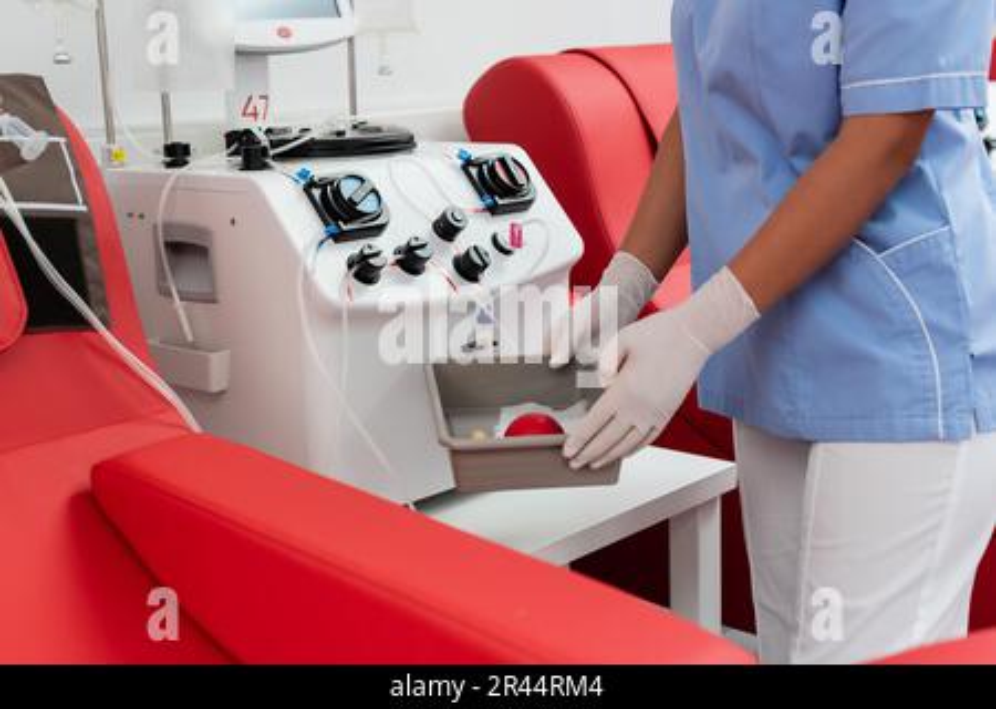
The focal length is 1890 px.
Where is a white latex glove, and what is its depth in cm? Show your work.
Location: (658, 371)
Endpoints: (572, 466), (738, 282)
Size in pixels = √((738 - 572)² + (466 - 282)²) = 248 px
Physical size ≈ 27.5 cm
Distance = focal length · physical size / size in pixels = 1890 · 27.5 / 248 = 209.6 cm
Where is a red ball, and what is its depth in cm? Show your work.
Location: (534, 426)
Endpoints: (505, 433), (561, 426)
Size in pixels = √((561 - 505)² + (433 - 426)²) = 56 px
Physical size ≈ 6.5 cm
Distance = focal length · physical size / size in pixels = 1890 · 6.5 / 56 = 219.4 cm
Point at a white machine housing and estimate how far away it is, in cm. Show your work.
Location: (317, 309)
Endpoints: (140, 295), (565, 295)
Size in pixels = 565 - 140 = 425 px
Physical size ≈ 52.6 cm
Distance = focal length · physical size / size in pixels = 1890 · 52.6 / 425 = 233.9 cm
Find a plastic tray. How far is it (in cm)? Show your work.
Location: (485, 415)
Endpoints: (430, 391), (618, 473)
Size in pixels = √((618 - 430)² + (473 - 391)²) = 205 px
Physical size ≈ 25.2 cm
Distance = focal length · physical size / size in pixels = 1890 · 25.2 / 205 = 232.3 cm
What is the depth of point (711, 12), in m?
2.173
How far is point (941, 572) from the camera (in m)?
2.114
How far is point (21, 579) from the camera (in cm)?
197.5
